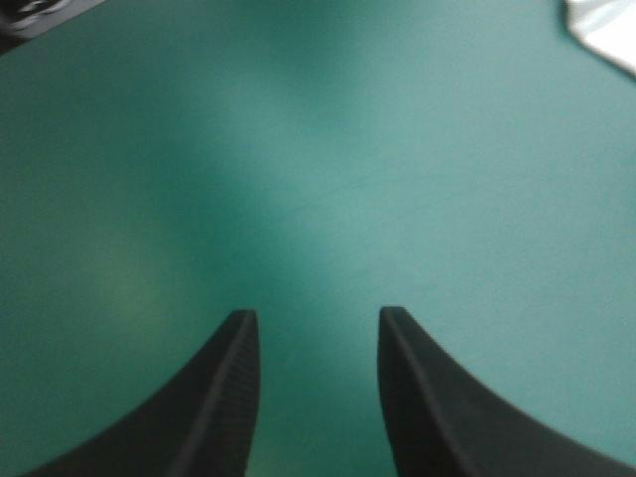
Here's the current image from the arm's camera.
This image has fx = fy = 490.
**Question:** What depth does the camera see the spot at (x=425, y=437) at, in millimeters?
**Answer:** About 77 mm from the camera.

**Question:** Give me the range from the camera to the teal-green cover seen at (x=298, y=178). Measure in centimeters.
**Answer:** Close to 40.2 cm.

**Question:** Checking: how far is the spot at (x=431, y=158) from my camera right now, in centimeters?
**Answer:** 38.3 cm or so.

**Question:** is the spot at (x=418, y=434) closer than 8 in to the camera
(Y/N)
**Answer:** Y

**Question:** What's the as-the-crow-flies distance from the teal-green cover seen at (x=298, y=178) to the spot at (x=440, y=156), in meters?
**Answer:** 0.114 m or so.

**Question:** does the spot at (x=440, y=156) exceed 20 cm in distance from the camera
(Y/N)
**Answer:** Y

